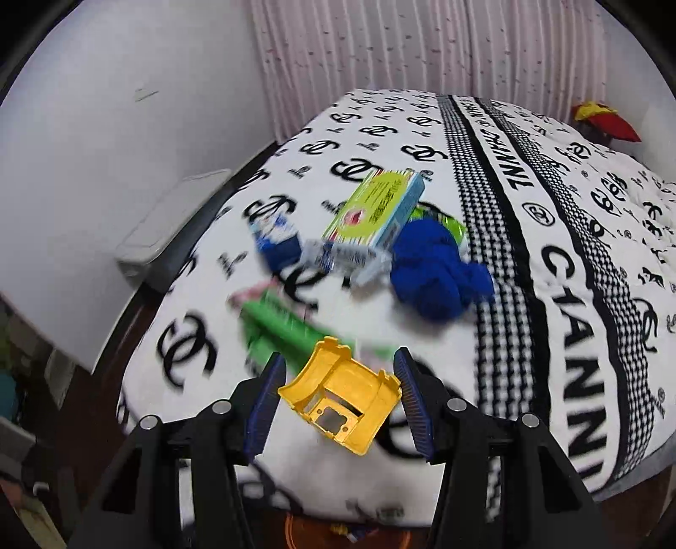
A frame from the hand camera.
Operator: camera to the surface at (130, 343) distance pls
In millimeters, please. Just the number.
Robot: 1073
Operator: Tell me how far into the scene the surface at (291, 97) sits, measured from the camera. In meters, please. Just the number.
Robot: 1.819
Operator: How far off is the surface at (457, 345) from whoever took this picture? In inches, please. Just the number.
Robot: 9.9
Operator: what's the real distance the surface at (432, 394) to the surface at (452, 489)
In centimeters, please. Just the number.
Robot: 4.0
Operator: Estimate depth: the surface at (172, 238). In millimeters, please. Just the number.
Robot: 890
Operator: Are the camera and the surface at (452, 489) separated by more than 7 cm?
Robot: No
